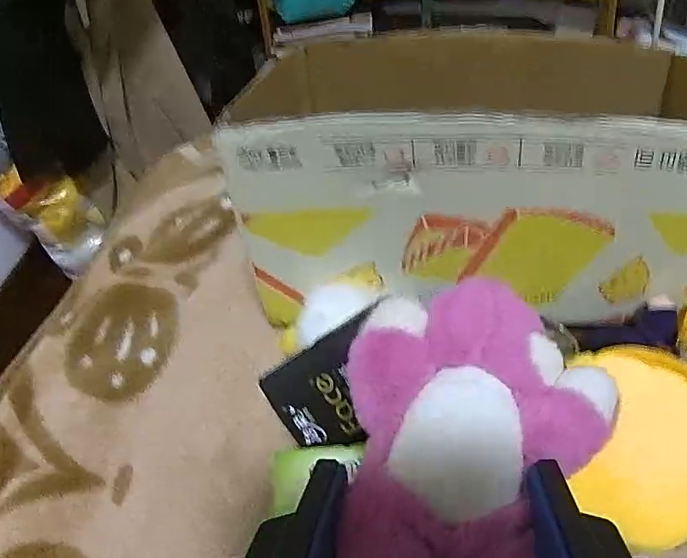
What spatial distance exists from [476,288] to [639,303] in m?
0.129

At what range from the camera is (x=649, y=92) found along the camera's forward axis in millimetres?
283

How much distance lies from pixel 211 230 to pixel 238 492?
0.207m

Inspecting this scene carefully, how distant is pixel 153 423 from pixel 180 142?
2.847 ft

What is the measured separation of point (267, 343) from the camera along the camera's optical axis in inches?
10.99

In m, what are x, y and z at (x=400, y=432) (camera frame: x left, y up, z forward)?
(-0.013, -0.036, 0.120)

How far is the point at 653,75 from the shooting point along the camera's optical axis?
27.6cm

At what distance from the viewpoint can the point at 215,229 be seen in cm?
37.4

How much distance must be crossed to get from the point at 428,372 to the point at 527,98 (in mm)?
241

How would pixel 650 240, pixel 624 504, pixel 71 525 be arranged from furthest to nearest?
pixel 71 525 → pixel 650 240 → pixel 624 504

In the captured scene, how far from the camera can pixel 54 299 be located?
1129mm

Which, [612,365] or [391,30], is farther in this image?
[391,30]

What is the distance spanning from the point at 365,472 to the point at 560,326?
165mm

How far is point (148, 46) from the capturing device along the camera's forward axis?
87.4 centimetres

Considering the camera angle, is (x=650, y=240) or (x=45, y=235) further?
(x=45, y=235)

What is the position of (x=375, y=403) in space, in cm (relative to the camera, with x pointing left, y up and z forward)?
(-0.8, -3.2, 13.3)

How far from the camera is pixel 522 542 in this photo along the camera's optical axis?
96 mm

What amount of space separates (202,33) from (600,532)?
1.135 meters

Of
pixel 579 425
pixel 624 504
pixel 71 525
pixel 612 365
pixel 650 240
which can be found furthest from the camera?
pixel 71 525

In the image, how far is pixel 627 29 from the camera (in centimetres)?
83.5

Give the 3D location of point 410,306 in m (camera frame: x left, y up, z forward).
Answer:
(-0.019, -0.008, 0.150)

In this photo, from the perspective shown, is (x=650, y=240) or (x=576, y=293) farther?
(x=576, y=293)

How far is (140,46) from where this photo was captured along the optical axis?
2.848 ft
